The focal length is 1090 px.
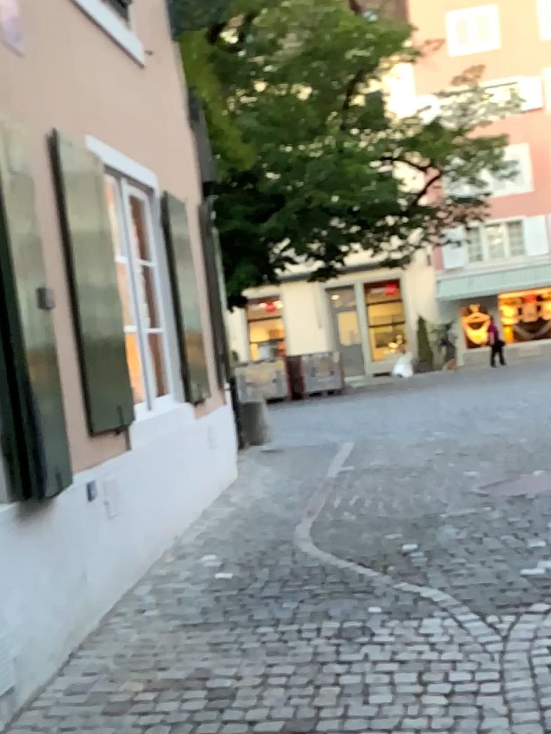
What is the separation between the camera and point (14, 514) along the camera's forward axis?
167 inches

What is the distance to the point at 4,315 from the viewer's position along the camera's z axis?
425 cm

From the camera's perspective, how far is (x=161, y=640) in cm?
470

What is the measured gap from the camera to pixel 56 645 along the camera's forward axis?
4533 mm

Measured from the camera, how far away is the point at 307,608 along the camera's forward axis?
4.95m

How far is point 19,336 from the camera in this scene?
14.3ft

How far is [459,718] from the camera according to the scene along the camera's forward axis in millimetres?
3485
